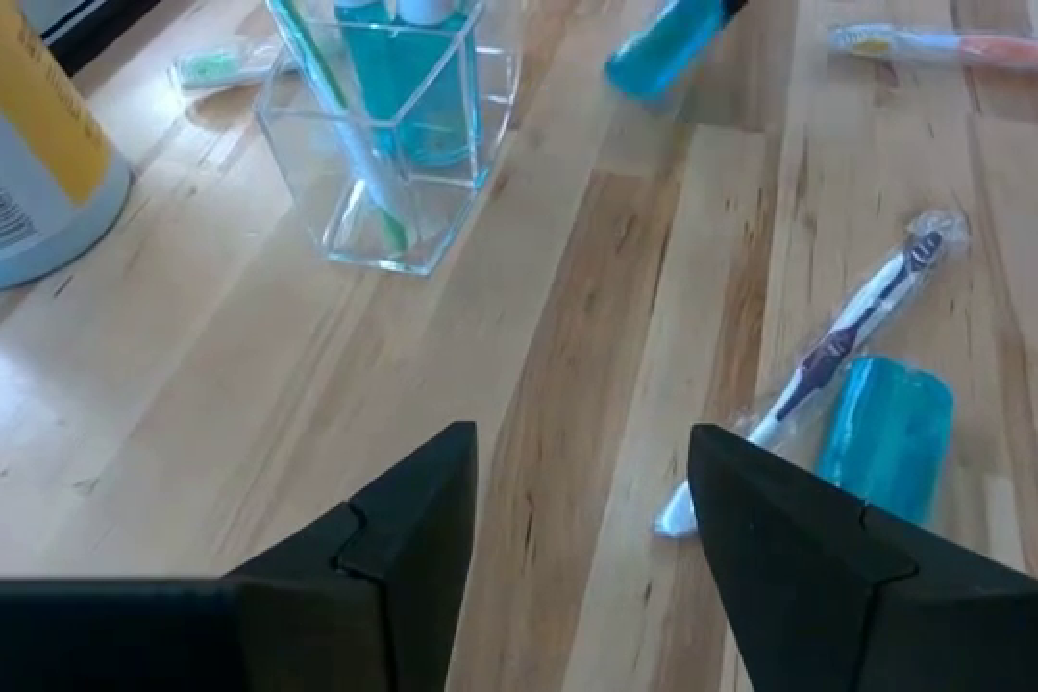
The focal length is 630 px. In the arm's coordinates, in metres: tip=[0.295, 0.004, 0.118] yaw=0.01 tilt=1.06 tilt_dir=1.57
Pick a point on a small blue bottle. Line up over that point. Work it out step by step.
Small blue bottle: at (439, 127)
Where the gripper would land: (549, 645)
Offset right in the image: about -0.049 m
Offset up in the image: about 0.215 m
Image right, in the arm's axes = (cos(yaw), sin(yaw)) = (cos(0.01), sin(0.01)) = (1.000, 0.010)
Image up, in the arm's axes = (-sin(yaw), cos(yaw)) = (-0.010, 1.000)
Move = offset right * image right + offset up * image up = -0.049 * (1.000, 0.010) + 0.215 * (-0.010, 1.000) = (-0.051, 0.215) m
New position = tip + move = (0.295, 0.004) + (-0.051, 0.215) = (0.244, 0.219) m
Length of the move = sqrt((-0.051)^2 + 0.215^2) = 0.221 m
Already lined up (within 0.02 m)? 0.221 >= 0.02, so no
